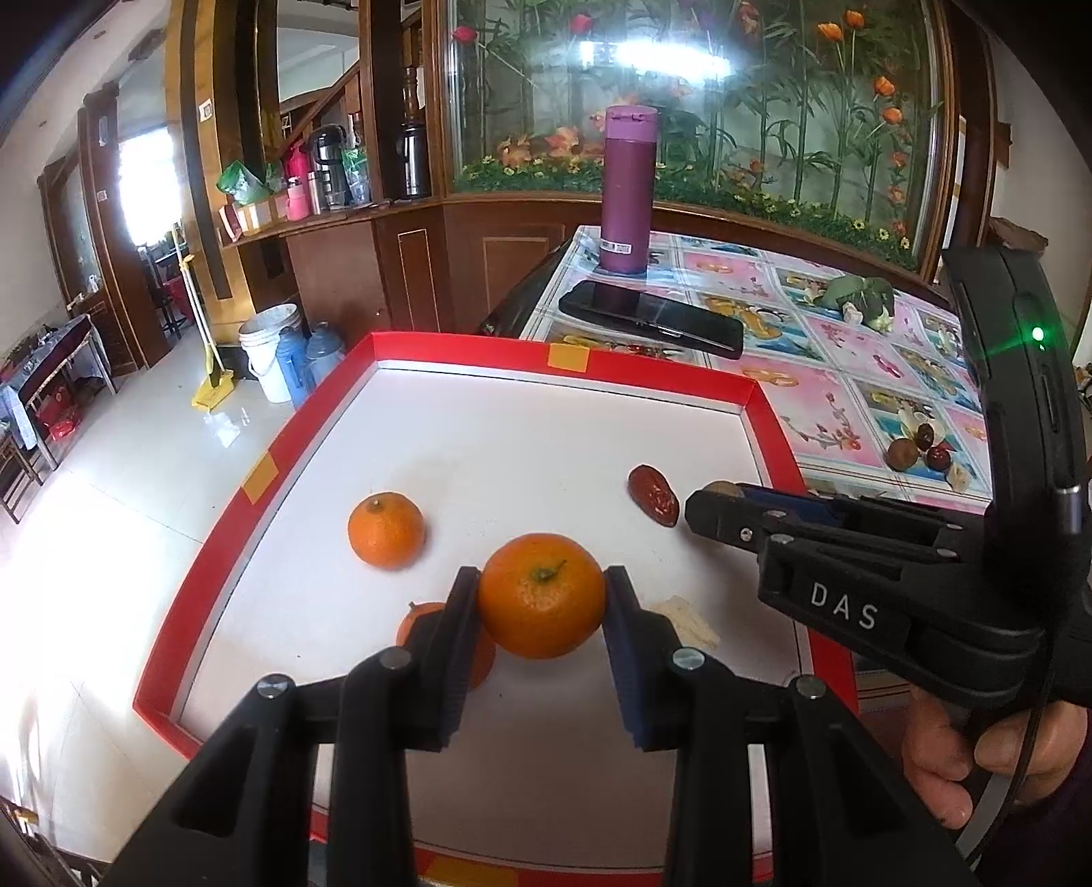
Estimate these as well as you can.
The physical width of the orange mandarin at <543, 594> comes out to 3.3 cm.
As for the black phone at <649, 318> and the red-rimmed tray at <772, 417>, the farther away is the black phone.
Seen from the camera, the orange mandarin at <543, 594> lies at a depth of 9.9 cm.
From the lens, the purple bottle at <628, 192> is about 40.7 cm away.
